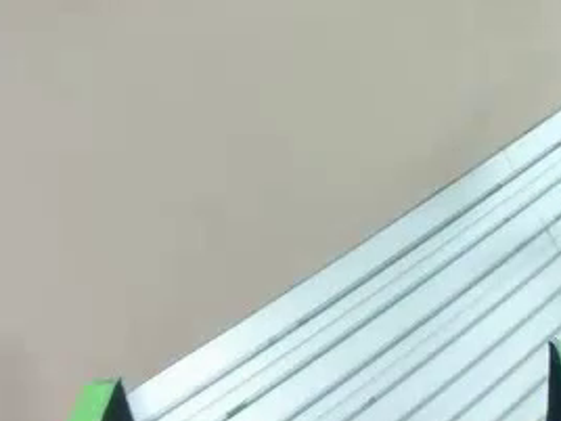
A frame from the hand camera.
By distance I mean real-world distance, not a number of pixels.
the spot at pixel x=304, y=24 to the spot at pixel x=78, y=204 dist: 19.4 cm
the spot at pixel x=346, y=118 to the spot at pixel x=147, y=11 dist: 14.9 cm
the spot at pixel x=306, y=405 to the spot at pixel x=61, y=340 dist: 25.4 cm
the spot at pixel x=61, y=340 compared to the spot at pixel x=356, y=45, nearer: the spot at pixel x=61, y=340
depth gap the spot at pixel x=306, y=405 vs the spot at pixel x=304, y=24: 10.9 cm
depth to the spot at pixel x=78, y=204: 43.8 cm
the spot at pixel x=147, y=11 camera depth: 46.9 cm
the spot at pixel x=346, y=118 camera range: 50.4 cm
